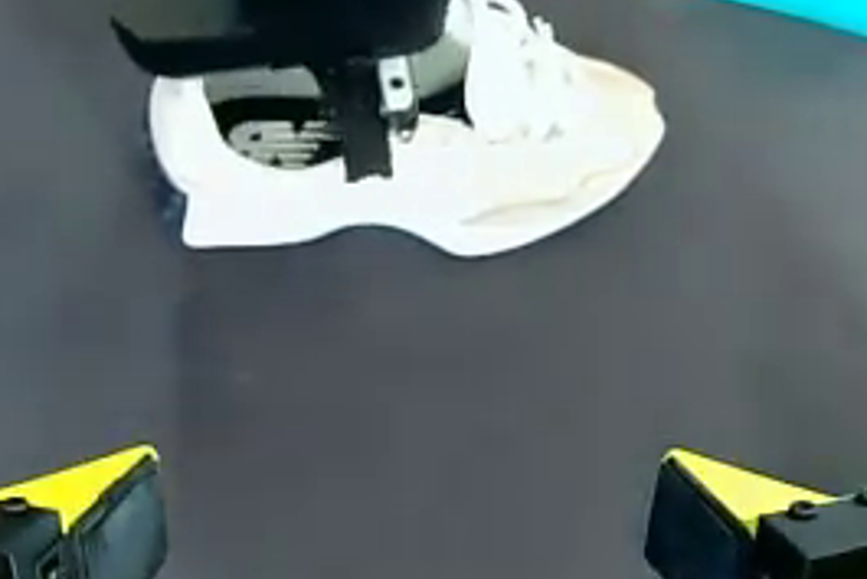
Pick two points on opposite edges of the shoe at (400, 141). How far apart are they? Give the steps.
Real span ~ 25.1 cm
Endpoints: (185, 222), (608, 64)
Span in pixels = sqrt((608 - 185)**2 + (222 - 64)**2) = 452 px
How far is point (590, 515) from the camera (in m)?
0.356
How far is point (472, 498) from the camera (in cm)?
34.9
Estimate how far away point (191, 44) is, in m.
0.200
